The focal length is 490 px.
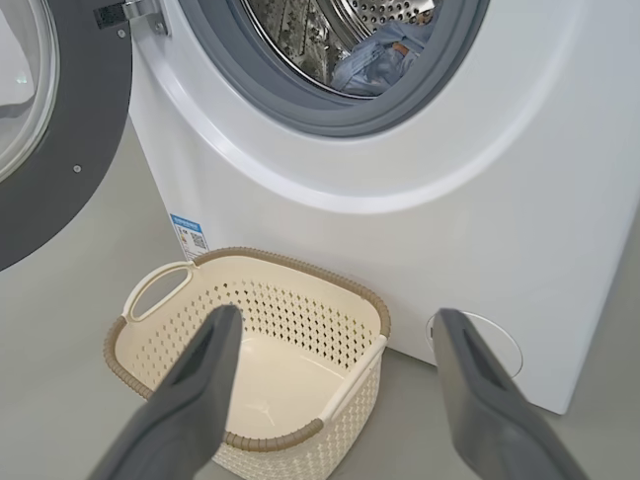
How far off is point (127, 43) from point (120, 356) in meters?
0.325

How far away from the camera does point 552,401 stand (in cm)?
46.8

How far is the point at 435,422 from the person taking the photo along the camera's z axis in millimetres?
506

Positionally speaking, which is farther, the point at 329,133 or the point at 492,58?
the point at 329,133

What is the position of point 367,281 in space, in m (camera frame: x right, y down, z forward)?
(0.053, 0.046, 0.531)

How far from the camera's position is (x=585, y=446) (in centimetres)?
46.0

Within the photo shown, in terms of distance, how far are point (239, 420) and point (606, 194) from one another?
0.433m

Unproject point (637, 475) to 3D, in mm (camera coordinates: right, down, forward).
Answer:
(288, 214, 431)

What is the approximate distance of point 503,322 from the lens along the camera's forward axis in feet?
1.475

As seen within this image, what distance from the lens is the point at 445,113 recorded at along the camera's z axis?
39.0 cm

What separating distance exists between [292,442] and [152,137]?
1.395ft

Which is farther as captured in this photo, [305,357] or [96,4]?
[305,357]

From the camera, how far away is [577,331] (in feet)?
1.331

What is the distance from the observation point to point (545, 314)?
415 millimetres

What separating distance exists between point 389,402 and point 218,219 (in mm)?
310

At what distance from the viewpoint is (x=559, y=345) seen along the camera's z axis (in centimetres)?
42.4

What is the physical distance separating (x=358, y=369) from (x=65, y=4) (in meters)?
0.418

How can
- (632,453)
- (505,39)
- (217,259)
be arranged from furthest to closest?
1. (217,259)
2. (632,453)
3. (505,39)

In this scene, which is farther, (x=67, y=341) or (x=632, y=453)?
(x=67, y=341)

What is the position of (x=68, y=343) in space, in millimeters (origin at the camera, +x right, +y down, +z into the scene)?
(-358, 148, 692)

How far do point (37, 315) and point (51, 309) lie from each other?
2.3 centimetres

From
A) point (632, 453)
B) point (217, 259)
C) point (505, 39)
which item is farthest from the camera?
point (217, 259)

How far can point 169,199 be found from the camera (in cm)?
67.9
